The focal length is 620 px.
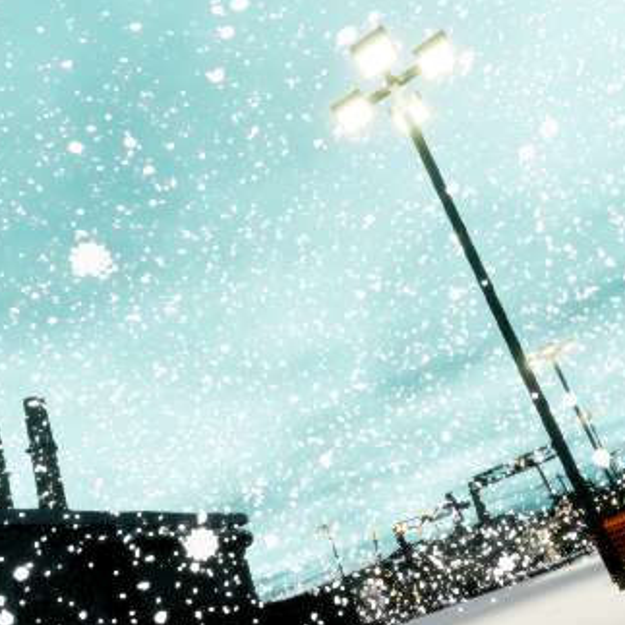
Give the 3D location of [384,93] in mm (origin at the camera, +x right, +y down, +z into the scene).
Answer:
(1437, -4010, 12625)

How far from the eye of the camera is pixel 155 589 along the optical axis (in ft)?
111

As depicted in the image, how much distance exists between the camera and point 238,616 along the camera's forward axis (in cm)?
2842

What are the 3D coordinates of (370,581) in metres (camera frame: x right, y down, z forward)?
(1.34, 6.17, 13.21)

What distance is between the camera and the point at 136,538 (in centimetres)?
3236

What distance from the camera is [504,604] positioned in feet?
50.7

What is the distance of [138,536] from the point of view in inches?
1279

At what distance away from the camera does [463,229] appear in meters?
10.9

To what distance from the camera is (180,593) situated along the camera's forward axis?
35.5m

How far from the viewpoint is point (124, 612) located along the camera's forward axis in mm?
31126

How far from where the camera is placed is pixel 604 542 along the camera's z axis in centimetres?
821

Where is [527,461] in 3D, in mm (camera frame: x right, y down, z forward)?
(17100, 11972, 46550)
